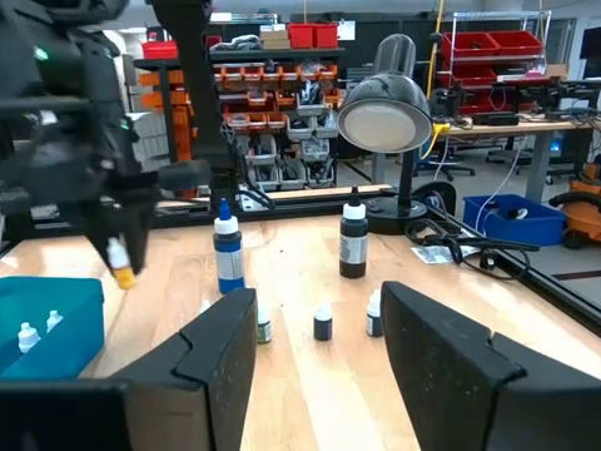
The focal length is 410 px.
Prompt: Camera distance of the bottle at pixel (120, 262) in centimeters? Round it. Number only.
Response: 36

Prompt: Tell me the distance from the viewpoint to the surface at (495, 53). (Unit: centimeters) Round it. Number only.
Response: 313

Prompt: What depth would a depth sensor at the camera report for the surface at (178, 179) in centimeters? Round it. Number only.
Response: 33

Prompt: Which of these is closer to the viewer: the surface at (192, 214) or the surface at (13, 321)?
Response: surface at (13, 321)

Prompt: What distance separates the surface at (307, 94) from the camera in centimeters? Round it. Number only.
Response: 231

Prompt: Based on this photo, what's the distance between the bottle at pixel (120, 262) and the surface at (178, 179) in centimeters? Round it. Number only.
Response: 10

Prompt: What's the camera depth reading for the surface at (525, 95) in centimeters? Round it. Number only.
Response: 297

Prompt: From this vantage point, how far off is the surface at (205, 53) in centimeters? Round it. Number only.
Response: 58

